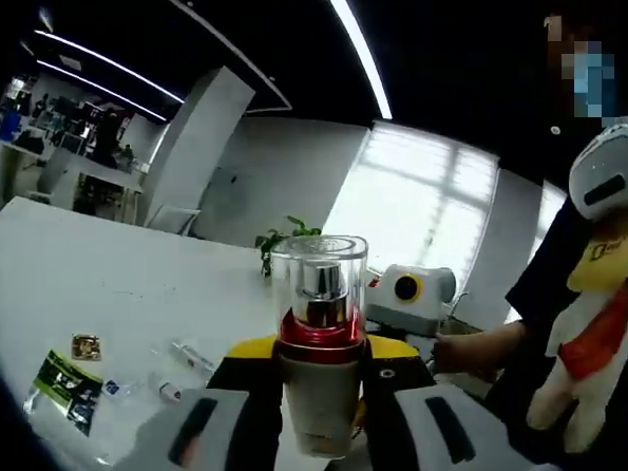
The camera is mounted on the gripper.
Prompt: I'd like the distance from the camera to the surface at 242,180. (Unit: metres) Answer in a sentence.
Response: The depth of the surface at 242,180 is 3.343 m.

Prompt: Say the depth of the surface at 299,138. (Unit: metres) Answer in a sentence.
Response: The surface at 299,138 lies at roughly 3.103 m from the camera.

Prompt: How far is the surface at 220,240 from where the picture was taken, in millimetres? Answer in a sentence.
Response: In camera coordinates, the surface at 220,240 has a depth of 3328 mm.

